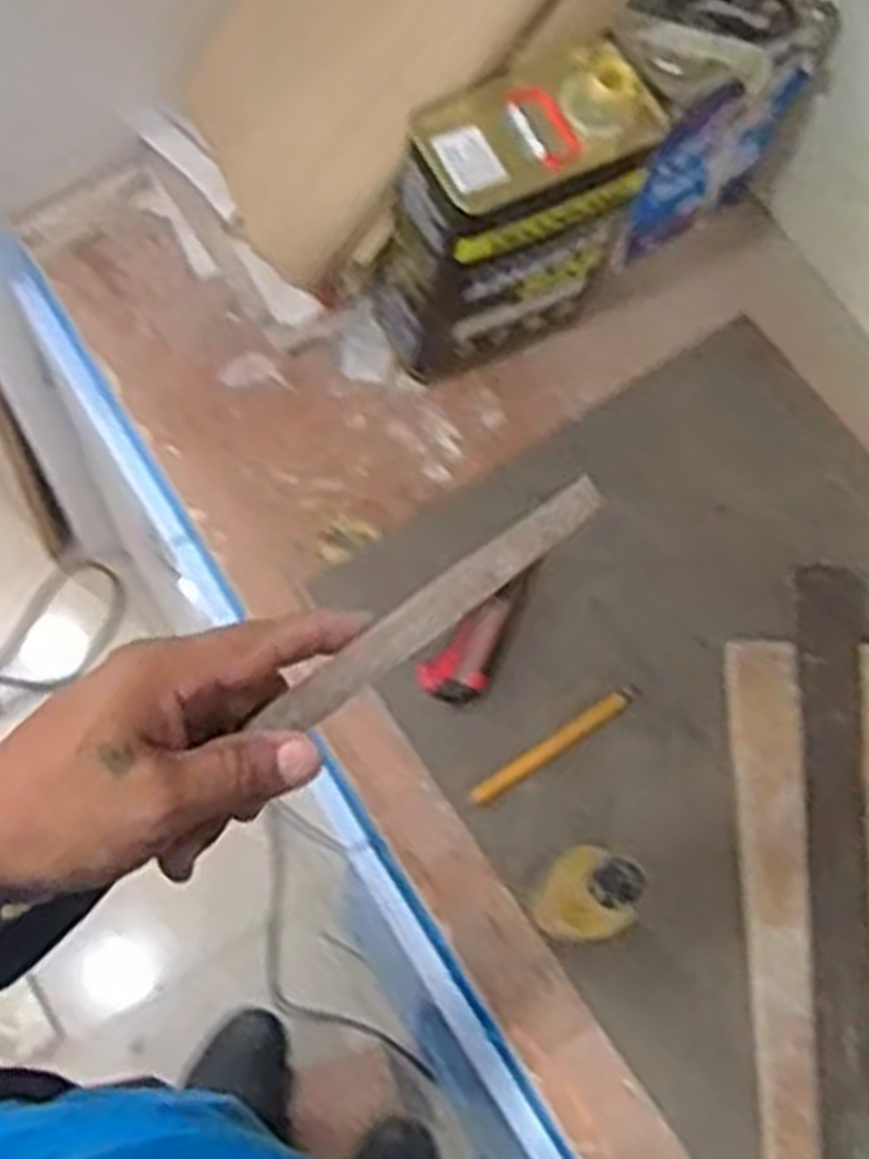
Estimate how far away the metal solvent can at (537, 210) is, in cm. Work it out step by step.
Edge pixels: (371, 279), (669, 128)
Physical size ≈ 25.4 cm
Apparent size = √((669 − 371)² + (279 − 128)²) = 334 px
Focal length ≈ 1320 px
Distance from the camera = focal length × physical size ÷ apparent size = 1320 × 25.4 ÷ 334 = 100.4 cm
